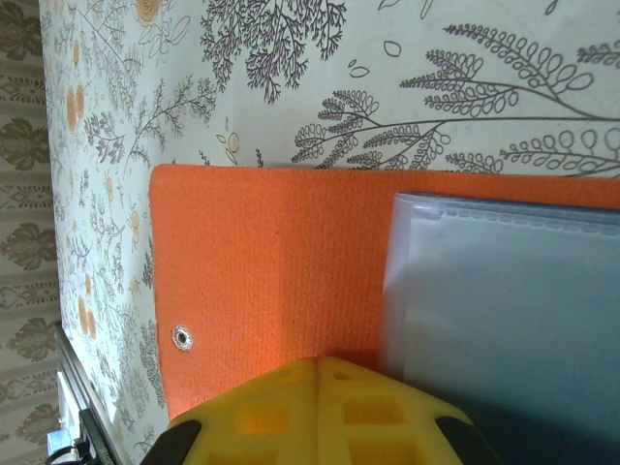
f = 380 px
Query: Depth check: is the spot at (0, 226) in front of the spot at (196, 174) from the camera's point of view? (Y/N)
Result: N
